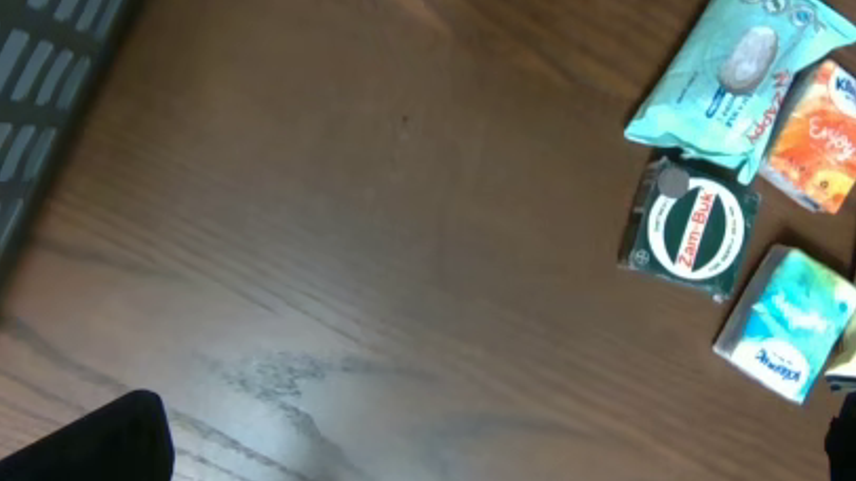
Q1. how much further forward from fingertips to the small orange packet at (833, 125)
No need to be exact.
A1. That'd be 29 centimetres.

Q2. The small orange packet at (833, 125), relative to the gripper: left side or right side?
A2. Right, I think.

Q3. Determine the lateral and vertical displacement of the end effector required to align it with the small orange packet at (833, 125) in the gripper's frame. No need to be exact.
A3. Move the gripper 19 centimetres to the right and 6 centimetres down.

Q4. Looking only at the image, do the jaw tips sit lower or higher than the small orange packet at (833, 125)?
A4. In the image, the jaw tips appear lower than the small orange packet at (833, 125).

